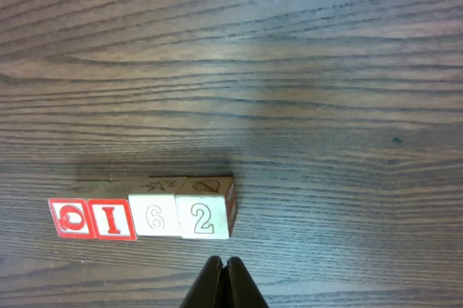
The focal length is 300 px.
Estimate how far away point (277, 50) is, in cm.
16.5
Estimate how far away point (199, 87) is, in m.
0.181
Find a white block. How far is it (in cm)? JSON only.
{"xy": [150, 197], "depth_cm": 17.9}
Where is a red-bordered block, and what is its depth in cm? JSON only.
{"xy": [70, 210], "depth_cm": 19.5}
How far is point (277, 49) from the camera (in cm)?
16.5
